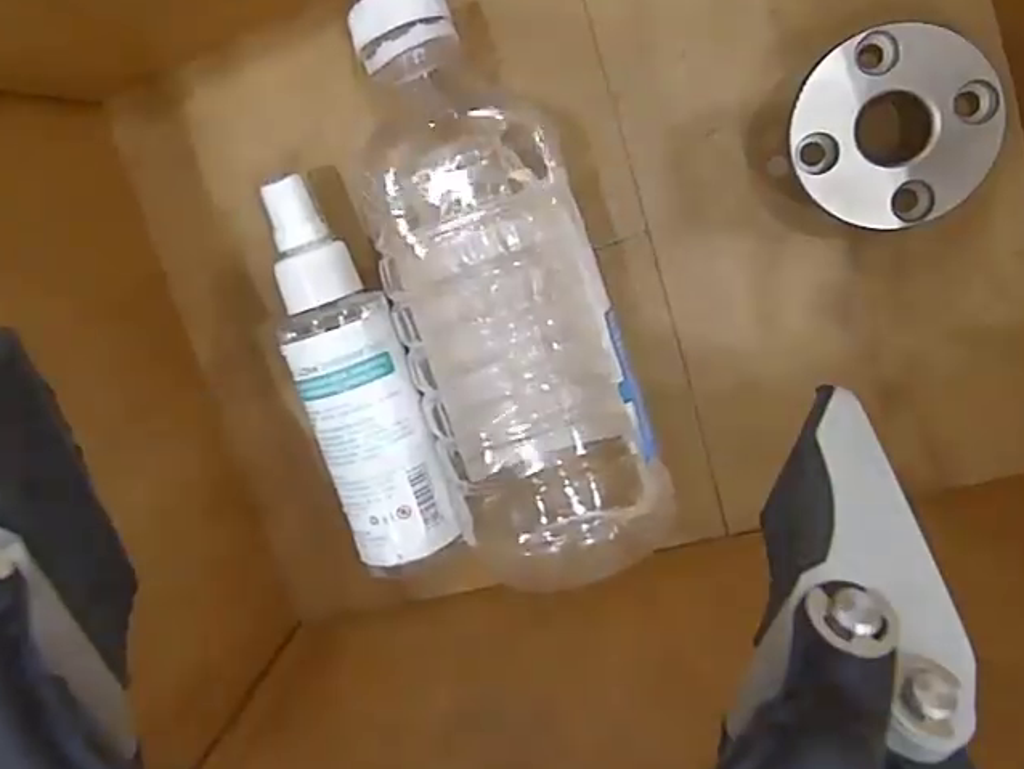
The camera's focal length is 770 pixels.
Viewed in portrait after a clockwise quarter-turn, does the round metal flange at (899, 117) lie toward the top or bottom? bottom
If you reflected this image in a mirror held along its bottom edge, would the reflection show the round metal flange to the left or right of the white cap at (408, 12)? right
